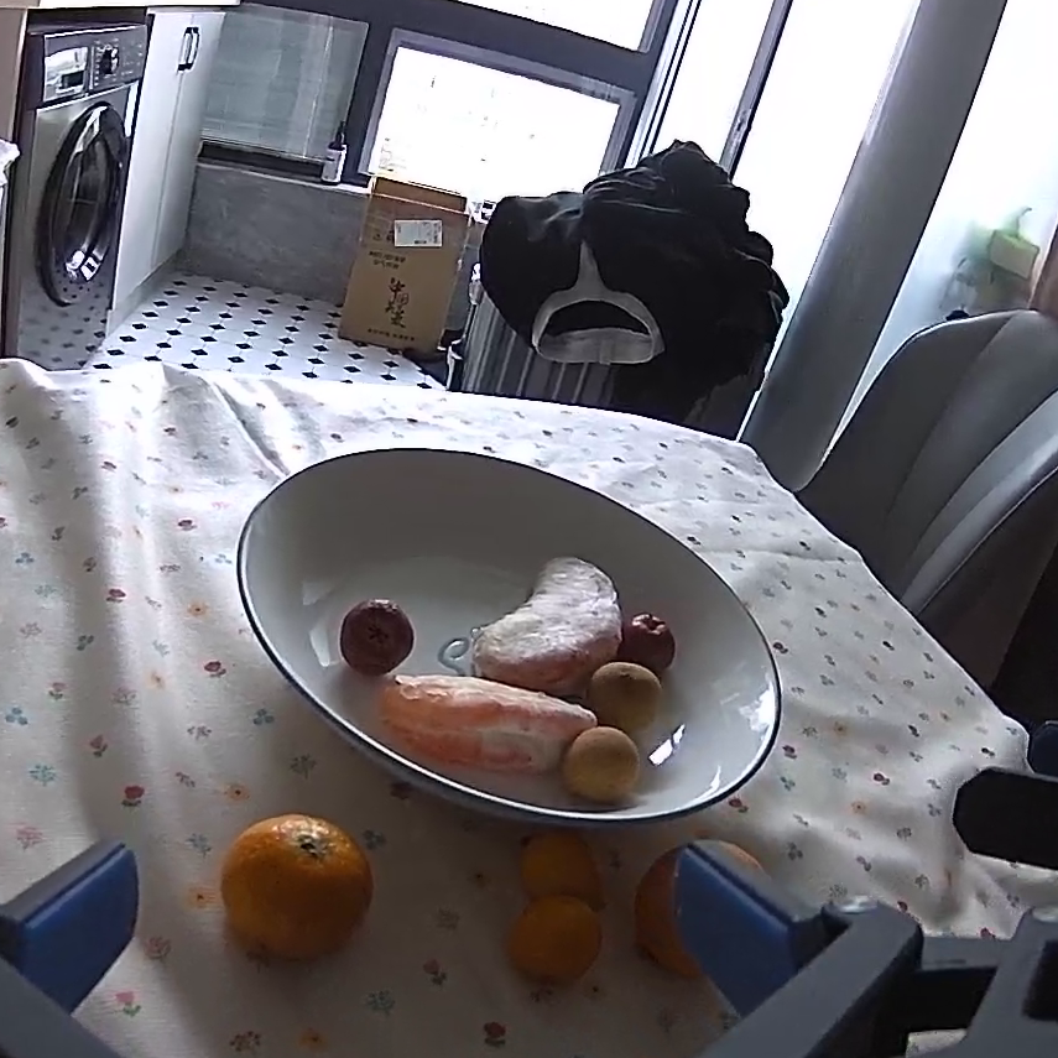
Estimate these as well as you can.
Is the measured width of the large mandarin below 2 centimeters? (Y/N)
N
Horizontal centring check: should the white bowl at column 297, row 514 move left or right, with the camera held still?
right
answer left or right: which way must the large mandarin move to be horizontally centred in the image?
right
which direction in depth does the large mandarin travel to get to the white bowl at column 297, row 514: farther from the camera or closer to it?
farther
